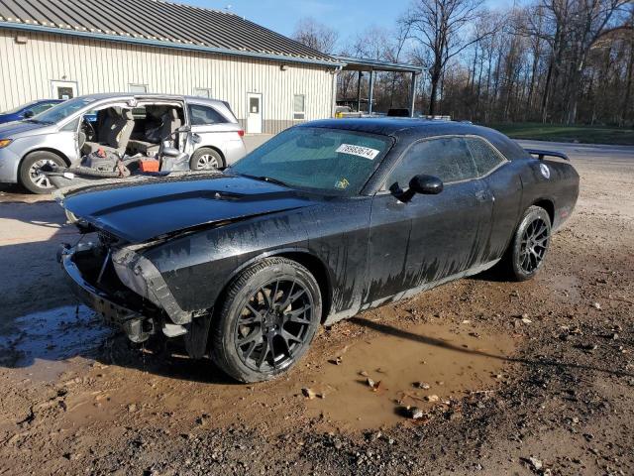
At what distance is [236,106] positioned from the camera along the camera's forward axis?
2181cm

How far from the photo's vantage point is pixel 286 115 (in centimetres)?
2370

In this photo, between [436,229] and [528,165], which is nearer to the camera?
[436,229]

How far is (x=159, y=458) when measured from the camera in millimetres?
2506

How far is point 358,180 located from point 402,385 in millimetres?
1442

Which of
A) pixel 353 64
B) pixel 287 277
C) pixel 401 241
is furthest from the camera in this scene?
pixel 353 64

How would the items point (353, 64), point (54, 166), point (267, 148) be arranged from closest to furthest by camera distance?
point (267, 148)
point (54, 166)
point (353, 64)

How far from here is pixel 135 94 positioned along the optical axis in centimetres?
852

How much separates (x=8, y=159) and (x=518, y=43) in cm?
6187

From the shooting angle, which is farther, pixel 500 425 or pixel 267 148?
pixel 267 148

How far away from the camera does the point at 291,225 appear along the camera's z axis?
3178mm

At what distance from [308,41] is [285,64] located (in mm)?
42940

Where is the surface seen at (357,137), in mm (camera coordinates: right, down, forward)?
(320, -802, 4133)

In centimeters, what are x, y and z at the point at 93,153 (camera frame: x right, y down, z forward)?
(-360, -137, 835)

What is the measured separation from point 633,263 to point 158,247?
18.5 feet

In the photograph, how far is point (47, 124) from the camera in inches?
339

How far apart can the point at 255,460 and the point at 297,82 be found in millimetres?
22728

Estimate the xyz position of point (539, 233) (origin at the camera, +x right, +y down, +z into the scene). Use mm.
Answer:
(2246, -45, 5230)

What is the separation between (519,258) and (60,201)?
411 cm

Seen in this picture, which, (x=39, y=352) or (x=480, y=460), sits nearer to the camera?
(x=480, y=460)

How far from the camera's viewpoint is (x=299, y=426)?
9.25 ft

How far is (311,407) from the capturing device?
303 centimetres

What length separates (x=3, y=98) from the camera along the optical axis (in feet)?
53.0
